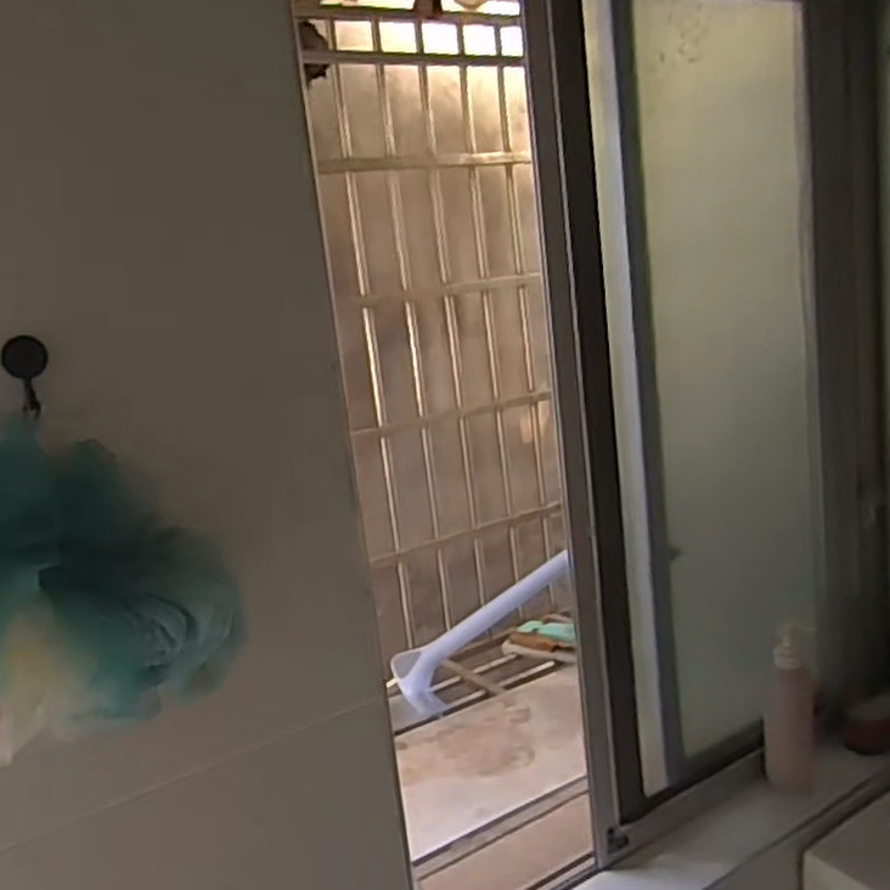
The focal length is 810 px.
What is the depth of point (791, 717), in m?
1.11
